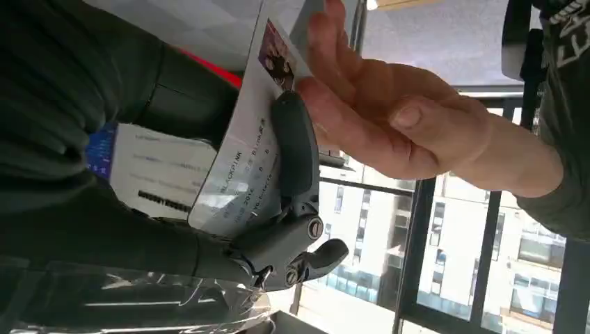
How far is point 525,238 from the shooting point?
2.748 m

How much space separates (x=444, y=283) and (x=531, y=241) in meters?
0.876

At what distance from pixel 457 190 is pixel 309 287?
207.3 cm

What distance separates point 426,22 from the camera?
1.905 meters

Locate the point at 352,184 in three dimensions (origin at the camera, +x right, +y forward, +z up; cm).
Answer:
(68.6, 363.9, -18.8)

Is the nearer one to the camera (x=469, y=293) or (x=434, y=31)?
(x=434, y=31)

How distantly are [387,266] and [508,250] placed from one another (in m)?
1.171

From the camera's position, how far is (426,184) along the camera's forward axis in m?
3.175

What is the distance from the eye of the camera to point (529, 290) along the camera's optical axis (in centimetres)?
268.9

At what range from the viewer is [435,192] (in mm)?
3187

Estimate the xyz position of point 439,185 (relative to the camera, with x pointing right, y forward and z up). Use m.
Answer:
(1.522, 3.174, -0.172)

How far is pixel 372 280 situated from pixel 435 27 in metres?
2.642

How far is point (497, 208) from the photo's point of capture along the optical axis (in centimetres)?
285.6

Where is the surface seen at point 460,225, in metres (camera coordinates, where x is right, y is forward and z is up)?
(1.675, 3.030, -0.574)

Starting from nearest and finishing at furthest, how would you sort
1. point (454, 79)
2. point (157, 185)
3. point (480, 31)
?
point (480, 31) < point (454, 79) < point (157, 185)

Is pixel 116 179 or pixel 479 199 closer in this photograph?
pixel 479 199

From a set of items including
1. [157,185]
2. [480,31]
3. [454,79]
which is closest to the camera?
[480,31]

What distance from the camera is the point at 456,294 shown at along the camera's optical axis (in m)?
2.968

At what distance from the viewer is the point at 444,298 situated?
118.52 inches

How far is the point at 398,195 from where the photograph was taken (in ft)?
11.041

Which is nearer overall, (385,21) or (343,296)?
(385,21)

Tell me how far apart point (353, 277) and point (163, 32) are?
3.237 meters

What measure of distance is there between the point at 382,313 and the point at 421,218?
1.148 meters
